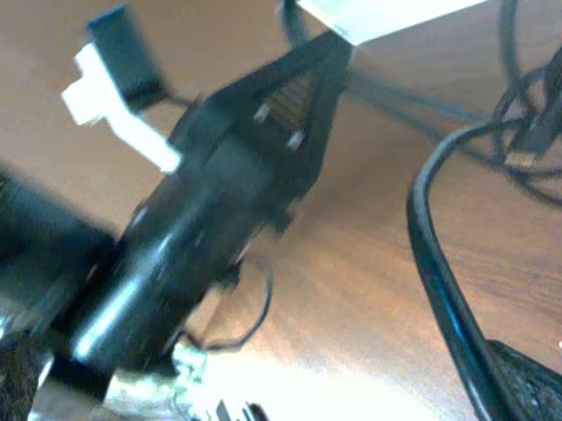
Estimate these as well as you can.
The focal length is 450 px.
Input: Is the spot at <305, 65> less than 4.3 in from the camera?
Output: No.
Input: Work out which of the spot at <524, 268> and the spot at <116, 264> is closer to the camera.
Output: The spot at <116, 264>.
Input: depth of the spot at <329, 155> relative to the spot at <109, 275>, how much more
Output: 28.5 in.
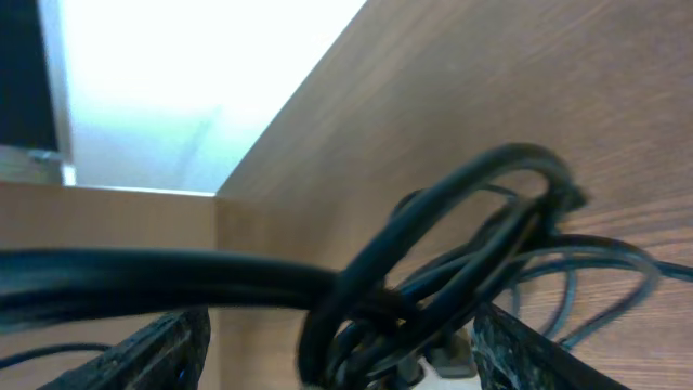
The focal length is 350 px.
Input: Is the spot at <289, 371> less than 42 in from the camera?
Output: Yes.
Input: Work out which of the spot at <544, 280> and the spot at <446, 57> is closer to the camera.
Output: The spot at <544, 280>.
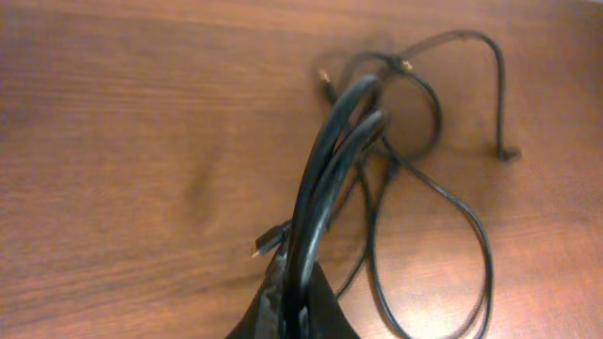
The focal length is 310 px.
Input: Is the spot at <583, 286> less than 32 in from the camera?
Output: Yes.
Input: Work out which of the spot at <569, 125> and the spot at <411, 89> is closer to the camera.
Output: The spot at <411, 89>.
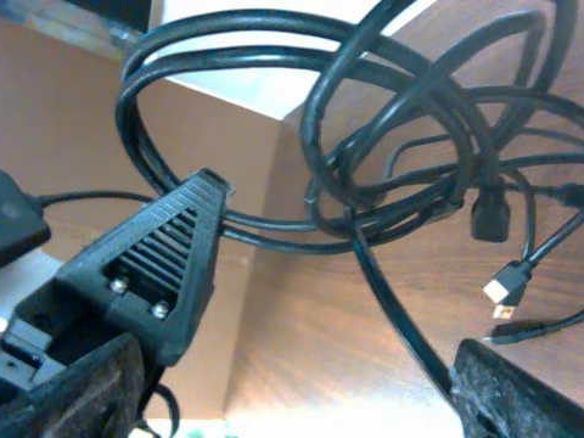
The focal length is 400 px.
Input: Is the spot at <27, 275> less than 4.9 in from the camera?
Output: No.
Input: Work out which of the spot at <398, 281> and the spot at <285, 391> is closer to the camera.
Output: The spot at <398, 281>.
